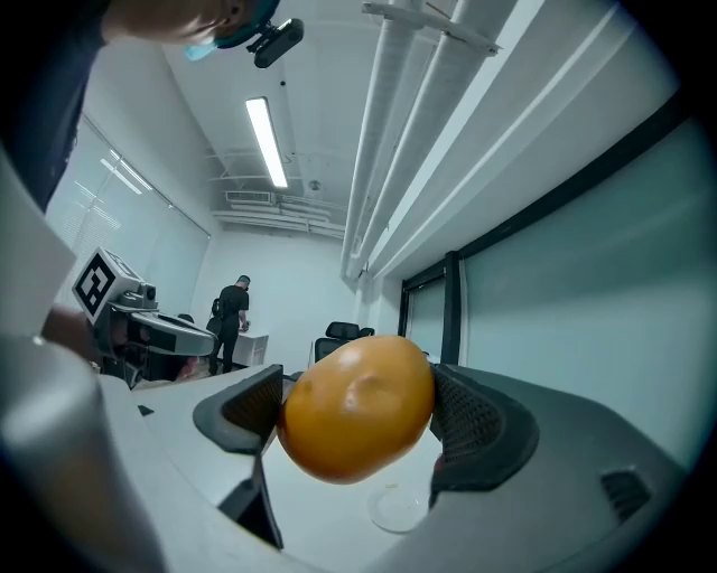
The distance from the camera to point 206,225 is 252.6 centimetres.
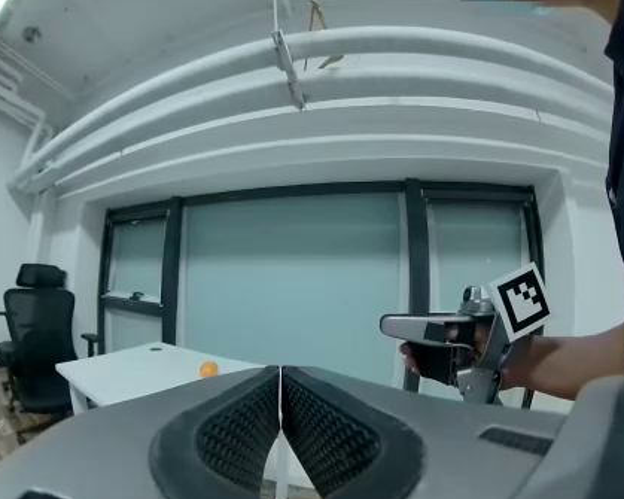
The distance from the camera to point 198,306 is 152.2 centimetres.
